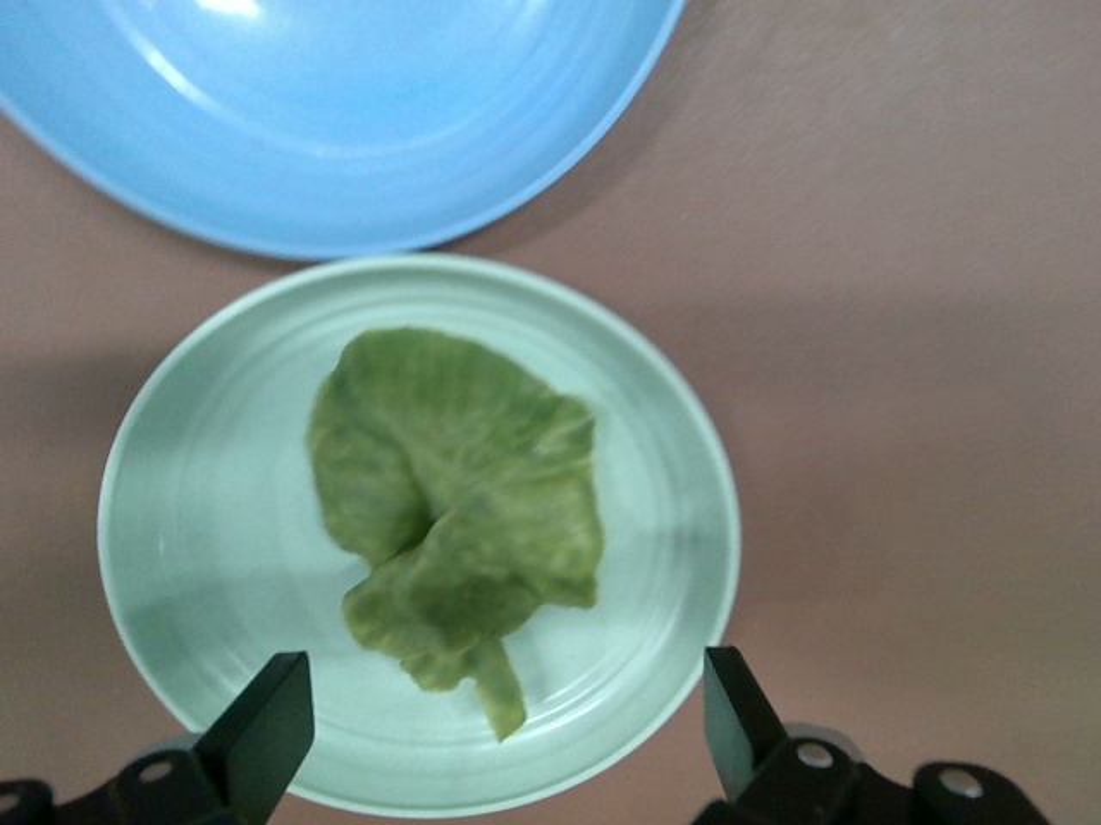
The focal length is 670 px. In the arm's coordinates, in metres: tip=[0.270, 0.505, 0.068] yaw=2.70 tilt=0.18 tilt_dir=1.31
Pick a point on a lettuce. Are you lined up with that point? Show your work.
Lettuce: at (456, 518)
Spot straight below the gripper: (513, 570)
Error right in the image ≈ -0.017 m
Error up in the image ≈ 0.019 m
Image right, in the arm's axes = (cos(yaw), sin(yaw)) = (cos(2.70), sin(2.70)) = (-0.904, 0.427)
Image up, in the arm's axes = (-sin(yaw), cos(yaw)) = (-0.427, -0.904)
Move = error right × image right + error up × image up = -0.017 × (-0.904, 0.427) + 0.019 × (-0.427, -0.904) = (0.007, -0.024) m
Target = tip + move = (0.270, 0.505) + (0.007, -0.024) = (0.277, 0.481) m
Length of the move = √(0.007² + (-0.024)²) = 0.025 m
Lined up (within 0.02 m)? 0.025 ≥ 0.02, so no
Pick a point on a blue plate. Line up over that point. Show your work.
Blue plate: at (329, 103)
Spot straight below the gripper: (513, 570)
Error right in the image ≈ -0.050 m
Error up in the image ≈ 0.137 m
Image right, in the arm's axes = (cos(yaw), sin(yaw)) = (cos(2.70), sin(2.70)) = (-0.904, 0.427)
Image up, in the arm's axes = (-sin(yaw), cos(yaw)) = (-0.427, -0.904)
Move = error right × image right + error up × image up = -0.050 × (-0.904, 0.427) + 0.137 × (-0.427, -0.904) = (-0.013, -0.145) m
Target = tip + move = (0.270, 0.505) + (-0.013, -0.145) = (0.257, 0.360) m
Length of the move = √((-0.013)² + (-0.145)²) = 0.146 m
Already lined up (within 0.02 m)? 0.146 ≥ 0.02, so no
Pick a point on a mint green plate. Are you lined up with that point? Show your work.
Mint green plate: at (688, 499)
Spot straight below the gripper: (513, 570)
Error right in the image ≈ 0.057 m
Error up in the image ≈ 0.016 m
Image right, in the arm's axes = (cos(yaw), sin(yaw)) = (cos(2.70), sin(2.70)) = (-0.904, 0.427)
Image up, in the arm's axes = (-sin(yaw), cos(yaw)) = (-0.427, -0.904)
Move = error right × image right + error up × image up = 0.057 × (-0.904, 0.427) + 0.016 × (-0.427, -0.904) = (-0.058, 0.010) m
Target = tip + move = (0.270, 0.505) + (-0.058, 0.010) = (0.212, 0.515) m
Length of the move = √((-0.058)² + 0.010²) = 0.059 m
Lined up (within 0.02 m)? 0.059 ≥ 0.02, so no
